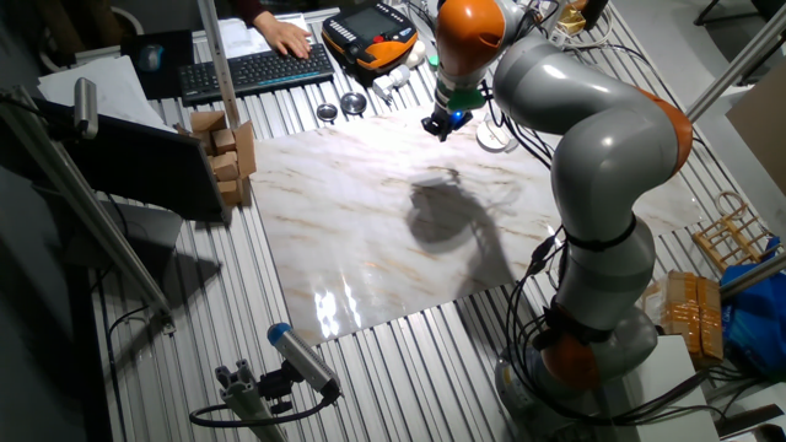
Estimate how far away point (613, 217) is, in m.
0.796
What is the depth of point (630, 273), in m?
0.863
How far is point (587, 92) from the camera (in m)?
0.856
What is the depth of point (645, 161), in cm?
75.9
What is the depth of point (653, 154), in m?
0.762
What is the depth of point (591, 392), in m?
0.971
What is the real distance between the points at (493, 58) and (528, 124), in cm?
20.3
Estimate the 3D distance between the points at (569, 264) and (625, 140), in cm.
25.4
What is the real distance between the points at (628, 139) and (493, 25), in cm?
36.7
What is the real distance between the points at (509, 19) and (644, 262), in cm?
50.1
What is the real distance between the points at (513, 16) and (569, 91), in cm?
25.4
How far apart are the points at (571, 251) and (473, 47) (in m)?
0.404
